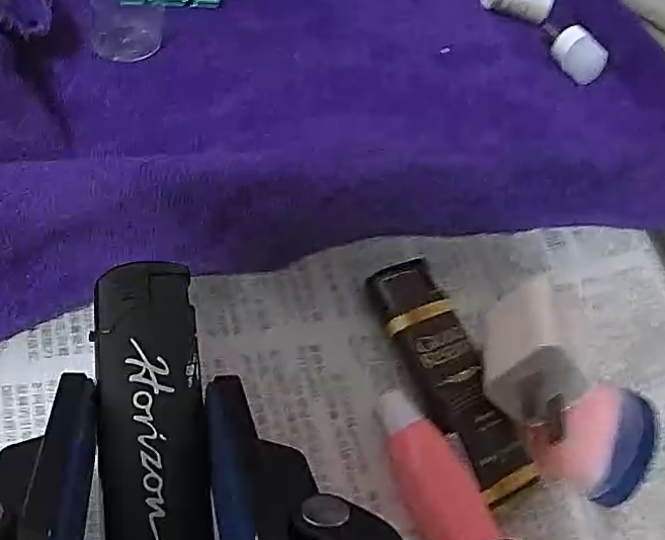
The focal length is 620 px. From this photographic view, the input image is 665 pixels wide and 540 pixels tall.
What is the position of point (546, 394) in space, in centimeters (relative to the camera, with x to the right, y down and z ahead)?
(6.1, 3.4, 16.6)

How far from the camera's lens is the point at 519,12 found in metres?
0.304

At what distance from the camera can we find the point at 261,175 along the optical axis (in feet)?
0.516

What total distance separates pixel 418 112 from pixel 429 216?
0.062m

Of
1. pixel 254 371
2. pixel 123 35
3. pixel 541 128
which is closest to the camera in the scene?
pixel 254 371

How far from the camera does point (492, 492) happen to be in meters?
0.158

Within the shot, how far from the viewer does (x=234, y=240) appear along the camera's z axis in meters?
0.168

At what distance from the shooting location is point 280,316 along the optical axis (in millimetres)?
177

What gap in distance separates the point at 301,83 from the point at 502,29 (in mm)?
138

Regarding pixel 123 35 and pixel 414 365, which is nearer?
pixel 414 365

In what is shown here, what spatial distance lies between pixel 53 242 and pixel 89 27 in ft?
0.383

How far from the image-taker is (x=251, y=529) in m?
0.077

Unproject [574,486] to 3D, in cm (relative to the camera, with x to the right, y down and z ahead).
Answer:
(7.7, 6.4, 17.2)

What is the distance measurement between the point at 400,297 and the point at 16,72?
0.438 feet

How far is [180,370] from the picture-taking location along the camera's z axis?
0.391 feet

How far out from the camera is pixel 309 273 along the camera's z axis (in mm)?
188

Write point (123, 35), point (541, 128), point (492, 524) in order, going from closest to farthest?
point (492, 524) < point (123, 35) < point (541, 128)

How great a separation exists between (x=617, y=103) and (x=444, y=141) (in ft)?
0.429

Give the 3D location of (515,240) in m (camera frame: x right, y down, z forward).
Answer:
(0.069, -0.010, 0.224)

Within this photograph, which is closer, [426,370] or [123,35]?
[426,370]

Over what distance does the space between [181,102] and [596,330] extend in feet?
0.558

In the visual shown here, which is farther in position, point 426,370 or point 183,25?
point 183,25

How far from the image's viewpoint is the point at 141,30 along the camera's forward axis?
220 mm
